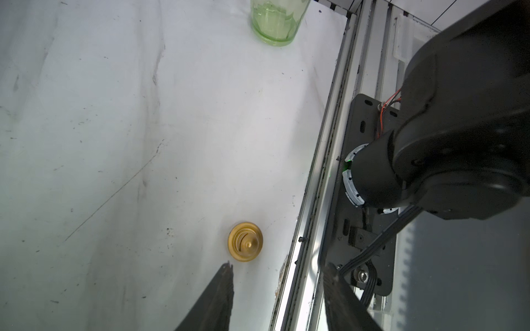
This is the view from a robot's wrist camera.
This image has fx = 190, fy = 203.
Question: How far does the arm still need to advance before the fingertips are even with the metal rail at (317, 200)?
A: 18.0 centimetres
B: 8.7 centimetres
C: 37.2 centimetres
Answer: B

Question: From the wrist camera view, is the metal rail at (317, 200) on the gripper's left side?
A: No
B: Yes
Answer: A

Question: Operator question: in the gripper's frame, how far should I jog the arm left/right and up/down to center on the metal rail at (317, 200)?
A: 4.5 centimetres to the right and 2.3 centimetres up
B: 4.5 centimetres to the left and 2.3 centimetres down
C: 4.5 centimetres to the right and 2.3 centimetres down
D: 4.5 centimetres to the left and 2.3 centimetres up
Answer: C

